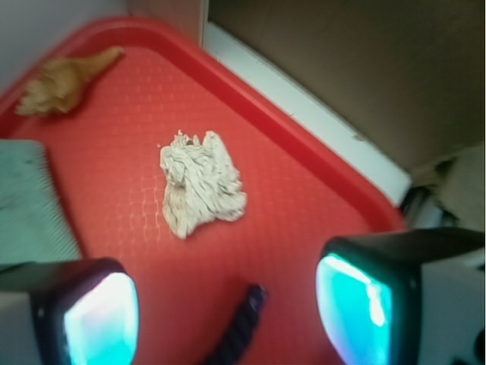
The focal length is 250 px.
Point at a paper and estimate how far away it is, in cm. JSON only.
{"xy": [198, 184], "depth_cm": 13.9}
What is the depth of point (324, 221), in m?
0.18
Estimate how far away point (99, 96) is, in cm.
17.5
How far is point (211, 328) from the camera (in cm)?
15.7
